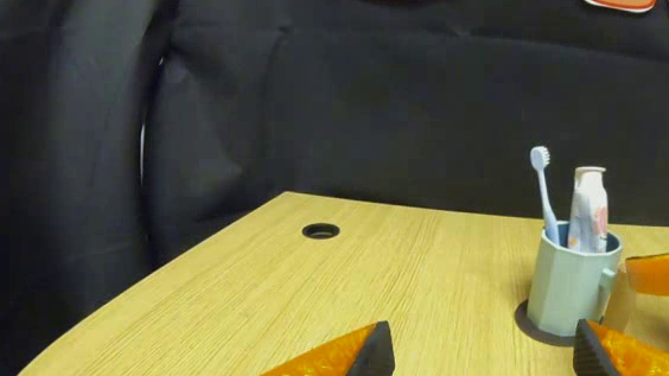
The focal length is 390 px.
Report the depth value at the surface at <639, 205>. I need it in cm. Roughly 50.3 centimetres.
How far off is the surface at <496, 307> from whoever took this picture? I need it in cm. Roughly 37.2 centimetres.
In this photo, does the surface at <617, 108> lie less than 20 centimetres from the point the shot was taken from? No.
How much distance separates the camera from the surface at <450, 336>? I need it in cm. Roughly 33.6 centimetres.
